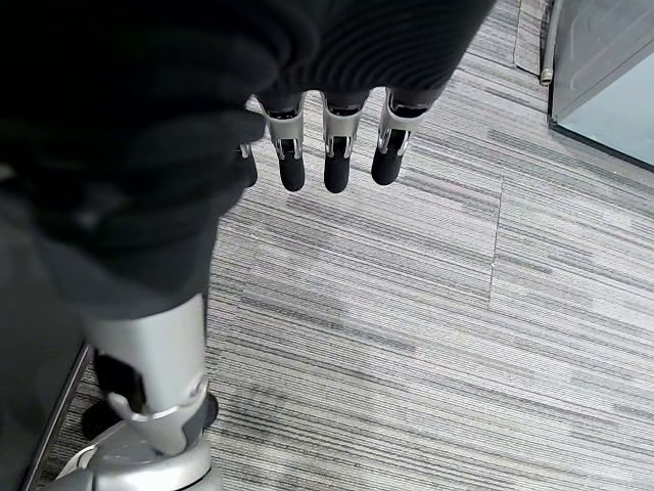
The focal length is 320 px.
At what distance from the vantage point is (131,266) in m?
0.073

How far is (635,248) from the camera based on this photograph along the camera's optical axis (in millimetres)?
694

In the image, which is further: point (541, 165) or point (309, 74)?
point (541, 165)

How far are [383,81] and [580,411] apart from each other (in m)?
0.767

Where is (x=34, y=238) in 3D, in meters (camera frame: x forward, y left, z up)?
(0.071, 0.061, 0.005)

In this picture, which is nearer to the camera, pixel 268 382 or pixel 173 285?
pixel 173 285

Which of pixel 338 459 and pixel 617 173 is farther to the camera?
pixel 617 173

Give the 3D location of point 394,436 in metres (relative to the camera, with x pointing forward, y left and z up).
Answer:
(0.542, -0.141, -0.293)

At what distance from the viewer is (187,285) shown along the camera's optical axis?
0.087 m

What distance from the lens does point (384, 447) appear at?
0.536m

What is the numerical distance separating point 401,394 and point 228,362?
0.302 meters

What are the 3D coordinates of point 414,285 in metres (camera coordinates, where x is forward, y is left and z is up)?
(0.613, -0.196, -0.046)

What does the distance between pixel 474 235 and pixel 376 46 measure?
66.5 centimetres

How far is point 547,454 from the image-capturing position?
0.563m

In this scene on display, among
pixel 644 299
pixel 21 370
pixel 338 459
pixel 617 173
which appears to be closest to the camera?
pixel 21 370

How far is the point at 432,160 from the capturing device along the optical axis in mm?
688

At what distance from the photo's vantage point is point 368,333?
22.84 inches

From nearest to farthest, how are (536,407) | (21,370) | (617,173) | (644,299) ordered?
(21,370)
(536,407)
(644,299)
(617,173)

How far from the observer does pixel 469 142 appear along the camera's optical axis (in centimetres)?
71.0

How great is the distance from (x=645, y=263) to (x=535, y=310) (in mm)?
303

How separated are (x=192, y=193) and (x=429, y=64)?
0.062 m

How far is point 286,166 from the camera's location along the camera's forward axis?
17.4 centimetres
